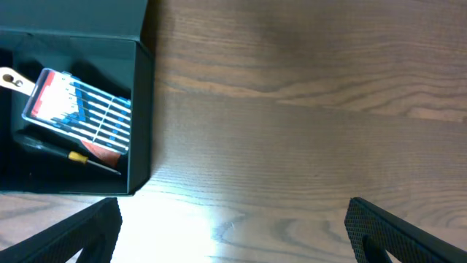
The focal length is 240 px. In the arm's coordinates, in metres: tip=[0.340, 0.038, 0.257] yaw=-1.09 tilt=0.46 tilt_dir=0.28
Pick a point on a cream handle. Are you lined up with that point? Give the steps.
Cream handle: pixel (13, 81)
Where the gripper would land: (214, 157)
Offset right in the picture ≈ -0.265 m
Offset up in the picture ≈ 0.102 m
Picture right, in the arm's axes = (cos(yaw), sin(yaw)) = (cos(-1.09), sin(-1.09)) = (0.462, -0.887)
Picture up, in the arm's axes = (-sin(yaw), cos(yaw)) = (0.887, 0.462)
Move = offset right * picture right + offset up * picture up = -0.265 * (0.462, -0.887) + 0.102 * (0.887, 0.462) = (-0.032, 0.282) m
Target = tip + move = (0.340, 0.038) + (-0.032, 0.282) = (0.308, 0.320) m
Length of the move = sqrt((-0.032)^2 + 0.282^2) = 0.284 m
Lined up (within 0.02 m)? 0.284 >= 0.02, so no
